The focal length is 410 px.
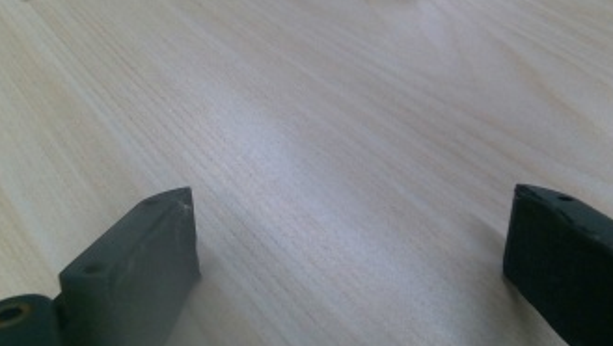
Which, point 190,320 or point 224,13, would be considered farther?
point 224,13

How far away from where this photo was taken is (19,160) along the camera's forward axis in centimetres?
12.2

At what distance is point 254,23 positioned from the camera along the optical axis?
15.0 cm

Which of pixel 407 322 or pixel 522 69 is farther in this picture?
pixel 522 69

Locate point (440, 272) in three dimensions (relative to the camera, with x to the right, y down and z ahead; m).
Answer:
(0.034, 0.025, 0.100)

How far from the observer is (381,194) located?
112 millimetres

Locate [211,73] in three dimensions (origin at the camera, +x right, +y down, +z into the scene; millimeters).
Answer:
(-32, -33, 138)

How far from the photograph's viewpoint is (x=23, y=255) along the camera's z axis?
0.107 meters

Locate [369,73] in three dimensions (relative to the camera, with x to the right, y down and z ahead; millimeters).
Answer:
(21, -33, 135)

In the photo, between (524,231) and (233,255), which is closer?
(524,231)

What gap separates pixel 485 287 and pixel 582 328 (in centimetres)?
2.9

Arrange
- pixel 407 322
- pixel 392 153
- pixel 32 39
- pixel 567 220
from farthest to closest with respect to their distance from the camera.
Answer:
pixel 32 39
pixel 392 153
pixel 407 322
pixel 567 220

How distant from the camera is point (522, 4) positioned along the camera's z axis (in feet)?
0.494

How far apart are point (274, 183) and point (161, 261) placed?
0.047 metres

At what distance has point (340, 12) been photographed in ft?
0.497

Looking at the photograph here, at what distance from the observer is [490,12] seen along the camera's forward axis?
149 mm

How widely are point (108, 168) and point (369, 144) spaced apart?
0.077m

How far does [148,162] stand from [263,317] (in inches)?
2.27

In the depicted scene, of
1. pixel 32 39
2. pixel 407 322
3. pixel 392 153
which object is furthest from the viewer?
pixel 32 39

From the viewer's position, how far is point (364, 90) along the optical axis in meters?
0.132

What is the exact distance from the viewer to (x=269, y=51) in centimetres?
14.2

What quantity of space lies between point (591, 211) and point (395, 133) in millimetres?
58

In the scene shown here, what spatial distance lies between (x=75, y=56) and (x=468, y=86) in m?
0.135
